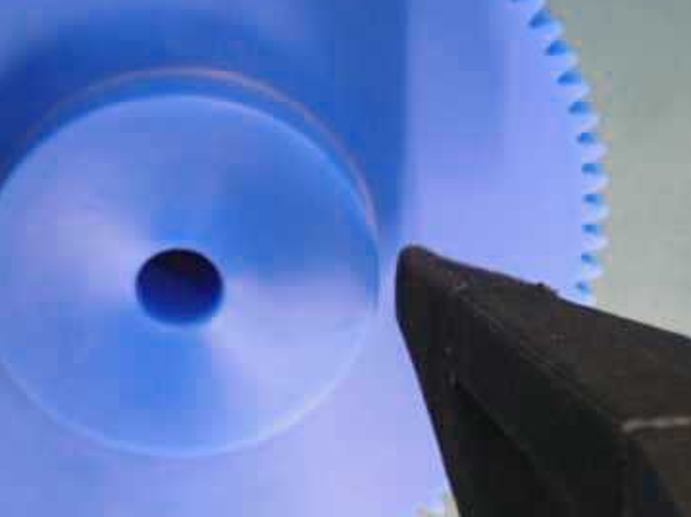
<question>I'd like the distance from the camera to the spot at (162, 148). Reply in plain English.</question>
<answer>Around 164 mm.</answer>
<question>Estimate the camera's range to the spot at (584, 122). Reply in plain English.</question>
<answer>Somewhere near 180 mm.</answer>
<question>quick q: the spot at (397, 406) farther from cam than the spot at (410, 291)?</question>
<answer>Yes</answer>
